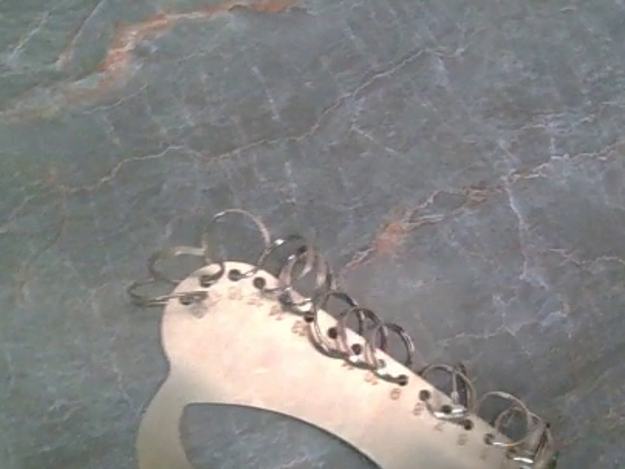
the point at [122, 448] depth estimate: 18.3 centimeters
the point at [307, 177] distance from viewpoint: 22.7 centimeters
the point at [107, 39] distance from lens: 21.8 centimeters
the point at [537, 39] z distance from camera: 28.4 centimeters
the point at [122, 448] distance from the point at [537, 39]: 24.7 centimeters
closer: the point at [2, 123] or the point at [557, 358]: the point at [2, 123]
